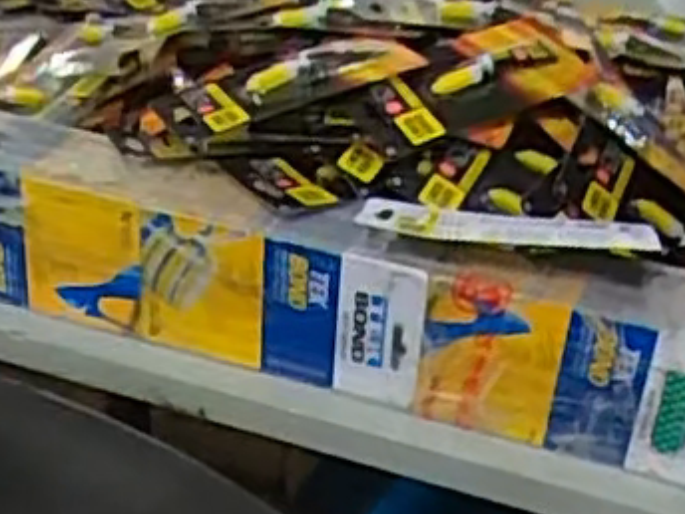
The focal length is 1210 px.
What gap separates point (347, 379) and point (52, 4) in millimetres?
620

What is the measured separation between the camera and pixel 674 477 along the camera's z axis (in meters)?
0.632

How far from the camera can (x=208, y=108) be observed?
2.381ft

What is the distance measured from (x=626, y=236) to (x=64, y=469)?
0.315 metres

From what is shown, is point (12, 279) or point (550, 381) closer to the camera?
point (550, 381)

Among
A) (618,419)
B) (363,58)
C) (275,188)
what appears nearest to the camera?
(618,419)

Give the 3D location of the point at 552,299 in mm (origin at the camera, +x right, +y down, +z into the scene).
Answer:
(108, 22, 624)

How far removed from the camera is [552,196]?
711mm

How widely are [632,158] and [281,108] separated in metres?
0.213

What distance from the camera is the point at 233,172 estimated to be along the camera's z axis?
0.711 metres

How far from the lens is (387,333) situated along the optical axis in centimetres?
65.3

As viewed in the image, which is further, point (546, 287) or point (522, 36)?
point (522, 36)

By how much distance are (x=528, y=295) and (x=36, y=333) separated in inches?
11.47

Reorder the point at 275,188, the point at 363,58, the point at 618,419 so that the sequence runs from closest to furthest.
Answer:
the point at 618,419, the point at 275,188, the point at 363,58

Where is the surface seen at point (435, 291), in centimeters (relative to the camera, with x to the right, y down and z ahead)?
(4.9, 1.9, 63.8)

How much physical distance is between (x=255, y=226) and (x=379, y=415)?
125 mm

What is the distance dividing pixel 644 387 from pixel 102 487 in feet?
0.913

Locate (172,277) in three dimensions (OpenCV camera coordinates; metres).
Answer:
(-0.096, 0.012, 0.689)

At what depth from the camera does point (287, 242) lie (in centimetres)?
65.2

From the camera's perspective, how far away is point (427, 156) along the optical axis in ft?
2.351

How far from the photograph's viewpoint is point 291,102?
73.4cm

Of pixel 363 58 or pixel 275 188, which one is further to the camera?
pixel 363 58

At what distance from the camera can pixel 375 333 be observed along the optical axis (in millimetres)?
656
